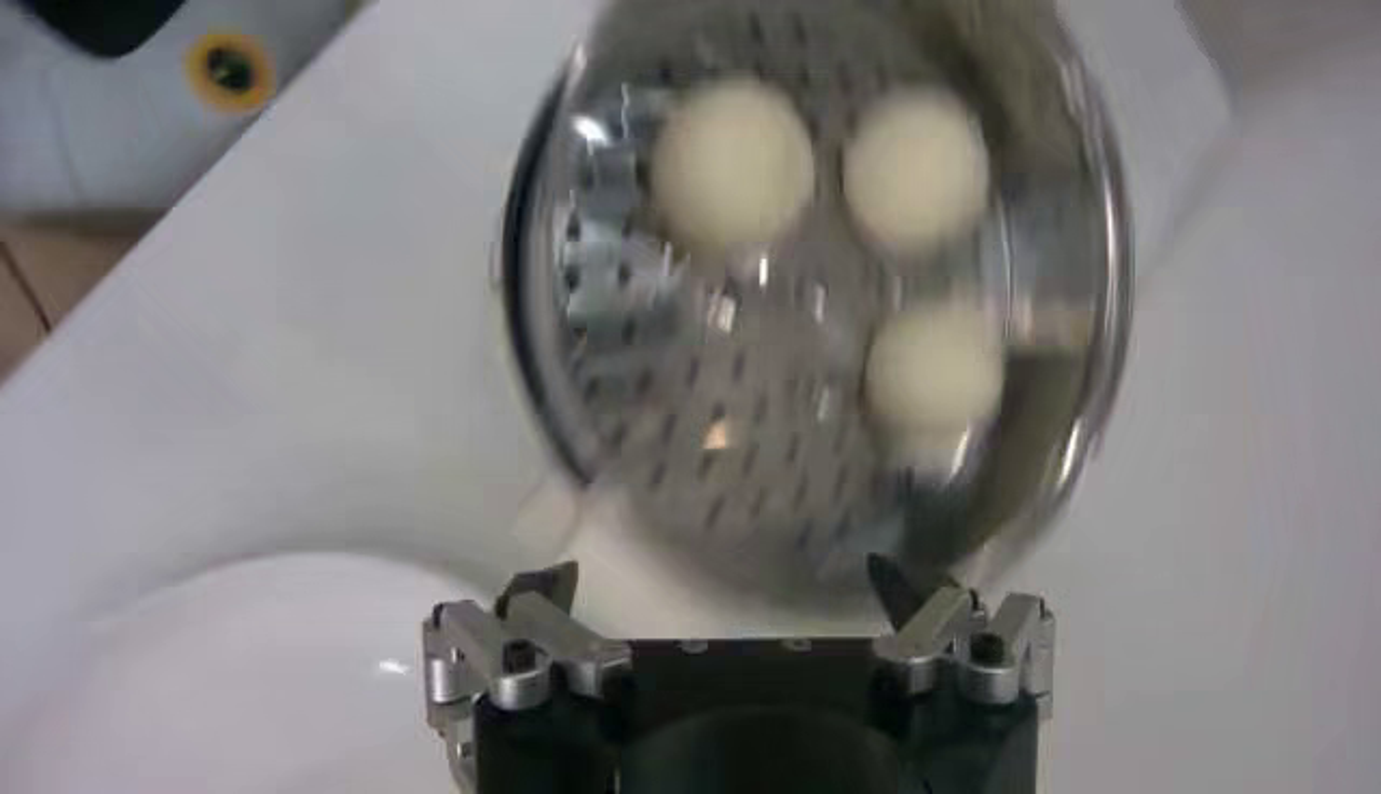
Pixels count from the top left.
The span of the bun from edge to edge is 7.3 centimetres.
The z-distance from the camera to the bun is 30.5 centimetres.
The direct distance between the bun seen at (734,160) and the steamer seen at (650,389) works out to 10.8 centimetres.
